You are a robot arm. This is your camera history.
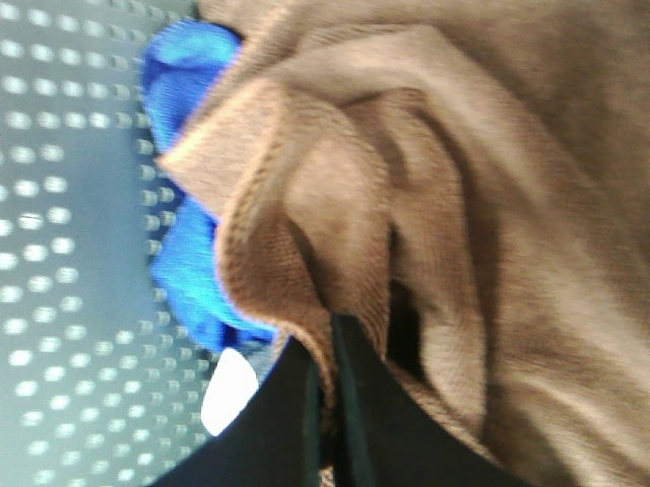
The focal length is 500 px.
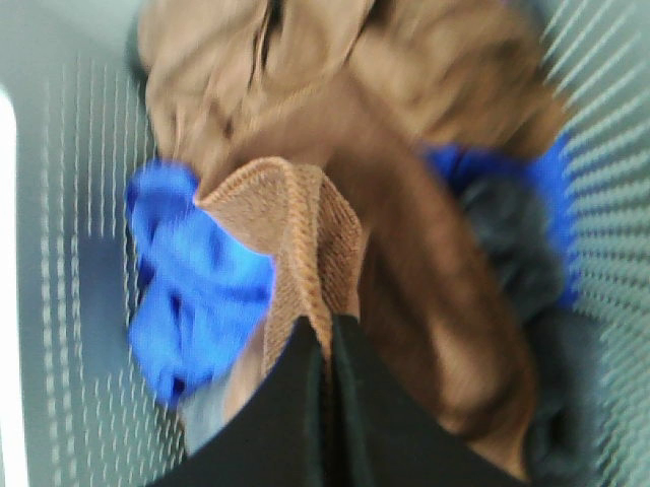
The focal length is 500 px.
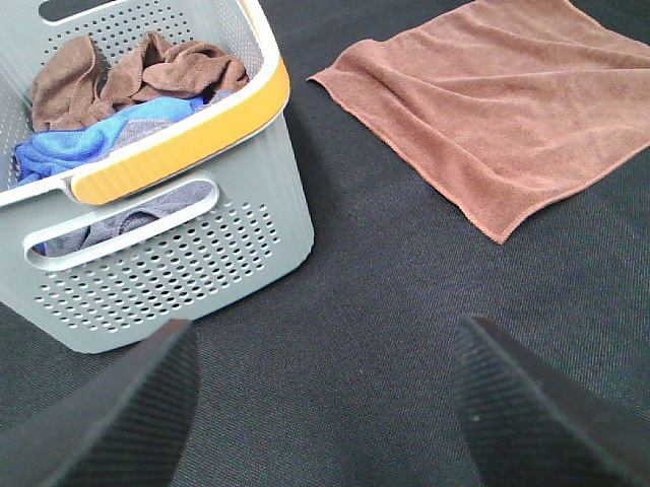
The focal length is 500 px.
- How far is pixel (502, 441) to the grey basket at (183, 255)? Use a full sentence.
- The distance from pixel (502, 441) to the grey basket at (183, 255) is 11.8 inches.
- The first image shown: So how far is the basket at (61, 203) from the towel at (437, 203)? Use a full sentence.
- A straight line from the basket at (61, 203) to the towel at (437, 203) would be 4.7 inches long.
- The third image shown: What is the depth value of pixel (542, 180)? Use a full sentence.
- The depth of pixel (542, 180) is 17.9 inches.
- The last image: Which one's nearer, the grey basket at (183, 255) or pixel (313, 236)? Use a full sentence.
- Looking at the grey basket at (183, 255) and pixel (313, 236), the camera sits closer to the grey basket at (183, 255).
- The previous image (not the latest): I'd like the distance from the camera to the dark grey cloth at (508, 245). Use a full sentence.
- The camera sees the dark grey cloth at (508, 245) at a depth of 10.4 inches.
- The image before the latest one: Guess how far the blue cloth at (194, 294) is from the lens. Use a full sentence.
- The z-distance from the camera to the blue cloth at (194, 294) is 11.0 inches.
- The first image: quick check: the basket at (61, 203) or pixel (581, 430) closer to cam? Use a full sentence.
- Checking the basket at (61, 203) against pixel (581, 430), the one with less depth is pixel (581, 430).
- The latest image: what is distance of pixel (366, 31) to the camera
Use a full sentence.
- The depth of pixel (366, 31) is 26.0 inches.
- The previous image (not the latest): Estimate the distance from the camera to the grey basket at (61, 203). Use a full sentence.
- The estimated depth of the grey basket at (61, 203) from the camera is 9.6 inches.
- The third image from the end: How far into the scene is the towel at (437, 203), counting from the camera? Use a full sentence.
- Looking through the camera, the towel at (437, 203) is about 5.3 inches away.
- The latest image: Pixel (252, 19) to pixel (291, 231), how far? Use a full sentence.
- The distance separating pixel (252, 19) and pixel (291, 231) is roughly 6.3 inches.
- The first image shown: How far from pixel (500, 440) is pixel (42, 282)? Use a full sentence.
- The direct distance between pixel (42, 282) and pixel (500, 440) works out to 5.9 inches.
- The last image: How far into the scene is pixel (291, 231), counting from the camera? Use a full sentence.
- From where the picture was taken, pixel (291, 231) is about 15.8 inches away.
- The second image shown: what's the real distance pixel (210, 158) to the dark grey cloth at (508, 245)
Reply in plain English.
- Straight-line distance, pixel (210, 158) to the dark grey cloth at (508, 245): 7.0 inches.
